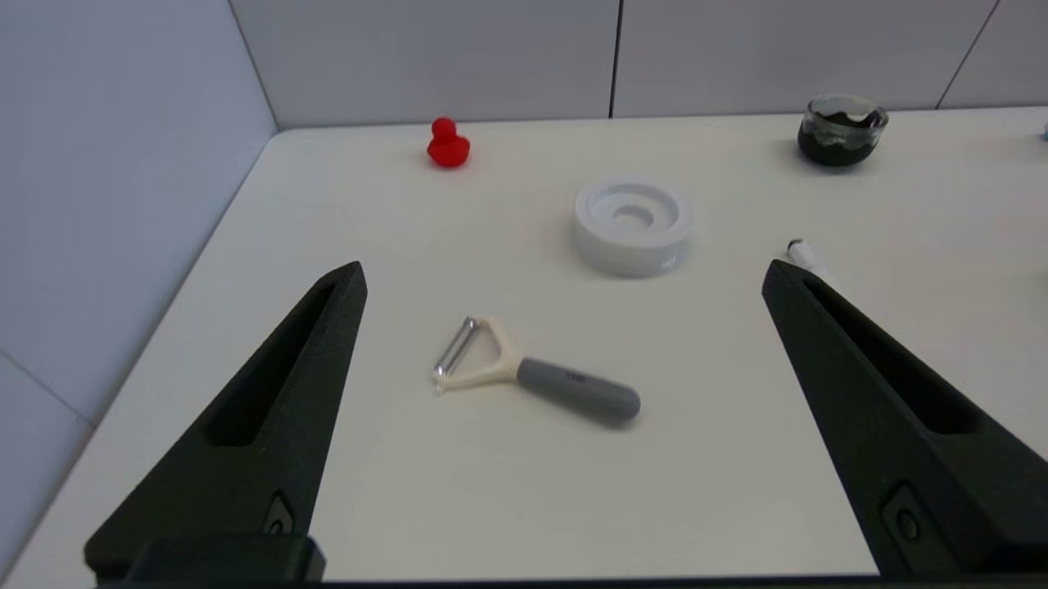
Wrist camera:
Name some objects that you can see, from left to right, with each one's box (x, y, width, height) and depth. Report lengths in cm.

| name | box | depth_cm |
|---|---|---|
| red rubber duck | [427, 117, 43, 51] | 56.0 |
| gray handled peeler | [434, 317, 206, 103] | 34.8 |
| white round container | [574, 178, 119, 99] | 47.1 |
| white marker | [788, 239, 55, 56] | 45.0 |
| small glass bowl | [797, 94, 91, 72] | 52.9 |

